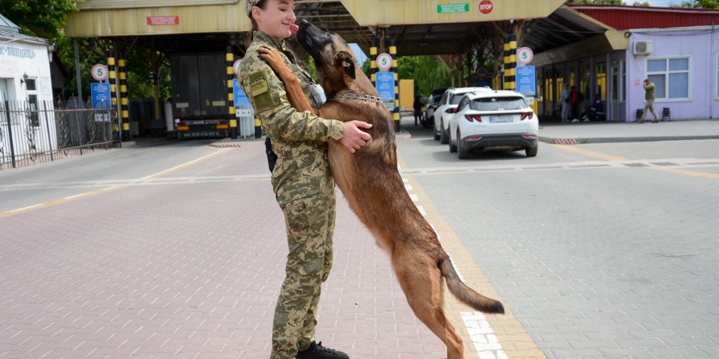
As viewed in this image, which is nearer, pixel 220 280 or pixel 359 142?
pixel 359 142

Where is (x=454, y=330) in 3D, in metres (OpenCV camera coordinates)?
(0.48, 0.77, 3.20)

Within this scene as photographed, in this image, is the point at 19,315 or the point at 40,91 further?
the point at 40,91

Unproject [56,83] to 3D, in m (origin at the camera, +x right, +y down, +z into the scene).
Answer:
(-16.43, -5.19, 34.00)

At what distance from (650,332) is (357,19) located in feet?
78.2

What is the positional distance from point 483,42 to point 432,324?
108ft

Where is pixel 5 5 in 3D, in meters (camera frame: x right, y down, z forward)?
(-14.43, -7.08, 25.56)

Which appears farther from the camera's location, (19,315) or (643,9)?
(643,9)

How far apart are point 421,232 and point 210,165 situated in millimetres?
15141

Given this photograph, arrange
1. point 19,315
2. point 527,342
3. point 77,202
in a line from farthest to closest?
1. point 77,202
2. point 19,315
3. point 527,342

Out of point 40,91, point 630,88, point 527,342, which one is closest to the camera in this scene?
point 527,342

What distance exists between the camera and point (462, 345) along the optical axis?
10.5 feet

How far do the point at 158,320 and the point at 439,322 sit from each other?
2434 millimetres

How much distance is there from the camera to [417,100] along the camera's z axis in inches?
1439

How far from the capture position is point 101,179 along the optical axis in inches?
594

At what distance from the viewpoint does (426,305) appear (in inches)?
120

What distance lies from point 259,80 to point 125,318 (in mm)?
2648

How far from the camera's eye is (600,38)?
29547 mm

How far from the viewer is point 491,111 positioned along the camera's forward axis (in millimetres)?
15969

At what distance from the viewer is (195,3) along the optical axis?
84.6ft

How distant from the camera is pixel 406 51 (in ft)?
143

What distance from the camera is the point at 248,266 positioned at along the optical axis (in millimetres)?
6191

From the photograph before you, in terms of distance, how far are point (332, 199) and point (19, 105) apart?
70.5 ft
